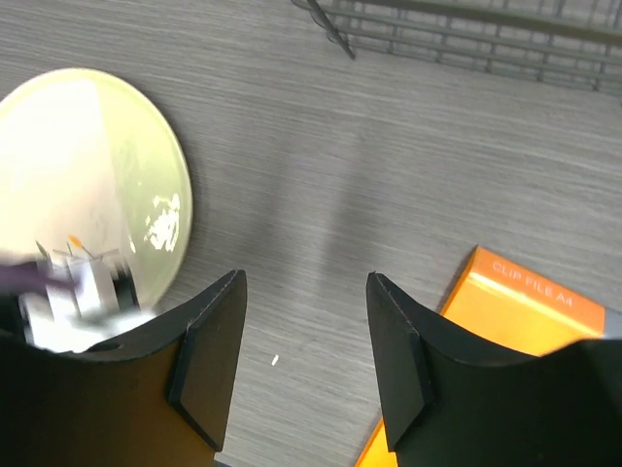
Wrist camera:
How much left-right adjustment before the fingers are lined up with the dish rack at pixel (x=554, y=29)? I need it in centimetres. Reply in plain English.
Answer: The arm's lateral step to align the jaws with the dish rack is 9.3 centimetres right.
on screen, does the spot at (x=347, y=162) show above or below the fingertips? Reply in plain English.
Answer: In the picture, the spot at (x=347, y=162) is above the fingertips.
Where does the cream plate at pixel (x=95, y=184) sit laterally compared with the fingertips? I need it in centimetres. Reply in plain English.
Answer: Compared with the fingertips, the cream plate sits off to the side by 17.5 centimetres left.
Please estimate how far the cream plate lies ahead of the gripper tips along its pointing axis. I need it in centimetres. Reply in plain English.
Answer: The along-axis distance from the fingertips to the cream plate works out to 14.6 centimetres.
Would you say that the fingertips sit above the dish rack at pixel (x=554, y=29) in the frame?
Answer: No.
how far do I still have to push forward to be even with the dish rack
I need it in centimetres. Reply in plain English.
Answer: The approach depth from the fingertips to the dish rack is about 6.7 centimetres.
